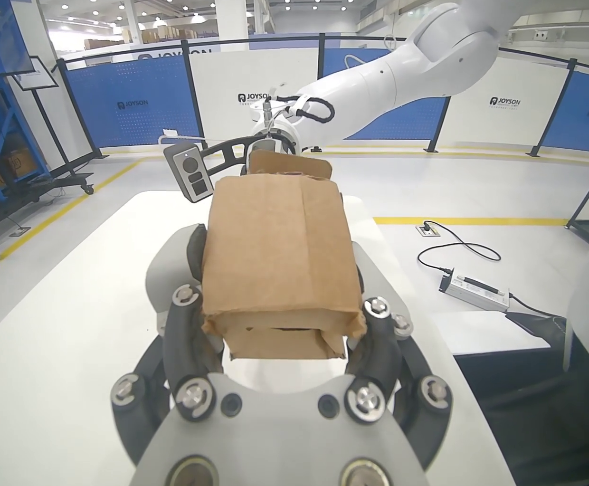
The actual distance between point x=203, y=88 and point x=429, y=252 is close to 2.8 meters.
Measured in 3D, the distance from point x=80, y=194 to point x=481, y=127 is 4.6 meters.
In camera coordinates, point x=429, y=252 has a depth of 1.4 meters.
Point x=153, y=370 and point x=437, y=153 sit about 3.6 meters from each other.
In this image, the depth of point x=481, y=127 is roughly 2.9 meters.
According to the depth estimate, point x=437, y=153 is 2.9 meters from the camera.
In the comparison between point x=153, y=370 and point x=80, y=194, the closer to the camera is point x=153, y=370.
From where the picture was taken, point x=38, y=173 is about 2.0 meters away.
